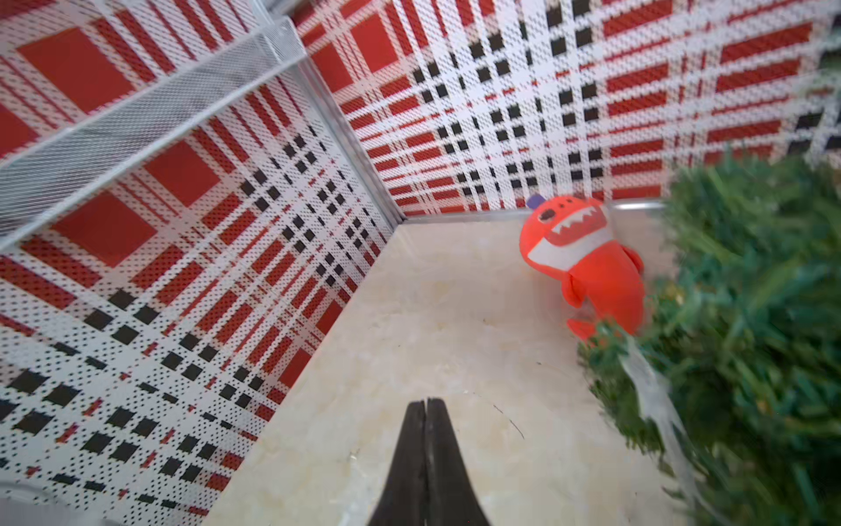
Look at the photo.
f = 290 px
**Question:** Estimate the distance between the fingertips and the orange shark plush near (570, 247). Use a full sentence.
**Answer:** The gap from the gripper tips to the orange shark plush near (570, 247) is around 13.2 inches.

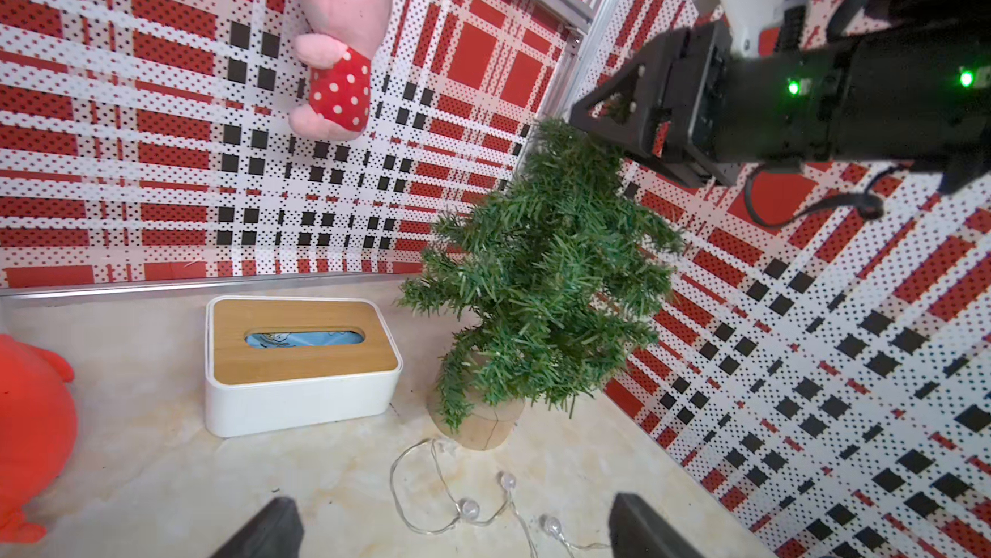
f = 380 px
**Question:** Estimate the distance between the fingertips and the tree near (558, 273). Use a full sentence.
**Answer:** The gap from the gripper tips to the tree near (558, 273) is around 8.4 inches.

